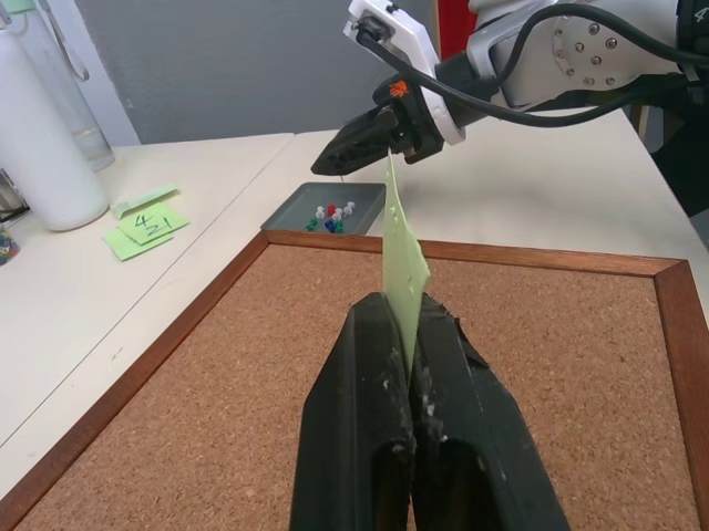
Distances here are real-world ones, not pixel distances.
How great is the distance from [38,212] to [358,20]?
40.8cm

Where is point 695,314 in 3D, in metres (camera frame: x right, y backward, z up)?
(0.171, -0.215, -0.023)

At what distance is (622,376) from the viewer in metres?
0.196

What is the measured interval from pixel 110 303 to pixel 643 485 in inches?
14.22

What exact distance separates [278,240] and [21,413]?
0.656 feet

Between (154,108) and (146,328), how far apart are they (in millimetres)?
695

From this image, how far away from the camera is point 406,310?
7.7 centimetres

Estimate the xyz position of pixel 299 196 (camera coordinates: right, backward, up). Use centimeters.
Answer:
(-5.3, -42.7, 7.1)

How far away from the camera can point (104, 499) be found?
0.631 feet

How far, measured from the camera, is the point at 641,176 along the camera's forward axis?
353 mm

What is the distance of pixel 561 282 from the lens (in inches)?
9.98

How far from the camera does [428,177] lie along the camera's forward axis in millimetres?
413

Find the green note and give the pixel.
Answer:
[401, 238]

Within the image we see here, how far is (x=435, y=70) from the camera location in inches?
11.29

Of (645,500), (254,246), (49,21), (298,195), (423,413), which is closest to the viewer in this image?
(423,413)

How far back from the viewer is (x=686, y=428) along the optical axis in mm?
172

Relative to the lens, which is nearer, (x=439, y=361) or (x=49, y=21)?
(x=439, y=361)

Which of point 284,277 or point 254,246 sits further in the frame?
point 254,246
